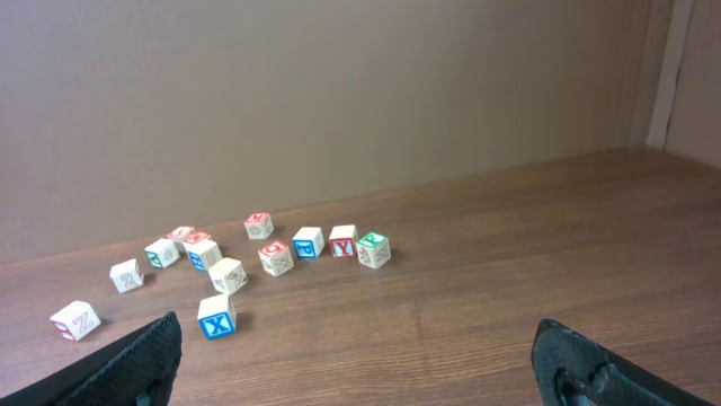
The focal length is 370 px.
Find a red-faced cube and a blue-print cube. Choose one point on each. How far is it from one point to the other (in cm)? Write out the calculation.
Red-faced cube: at (344, 235), depth: about 46.3 cm
Blue-print cube: at (216, 311), depth: about 36.6 cm
Difference in the image plane: about 14.2 cm
Depth difference = 46.3 - 36.6 = 9.7 cm
Total distance = sqrt(difference in the image plane^2 + depth difference^2) = sqrt(14.2^2 + 9.7^2) = 17.2 cm
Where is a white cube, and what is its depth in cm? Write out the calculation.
Position in the image: (76, 320)
Edges: (67, 307), (85, 334)
Size in pixels = sqrt((85 - 67)^2 + (334 - 307)^2) = 32 px
Real size: about 3.7 cm
Distance from the camera = focal length * real size / size in pixels = 370 * 3.7 / 32 = 42.8 cm
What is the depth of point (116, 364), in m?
0.07
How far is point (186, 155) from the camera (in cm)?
58.4
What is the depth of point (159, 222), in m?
0.63
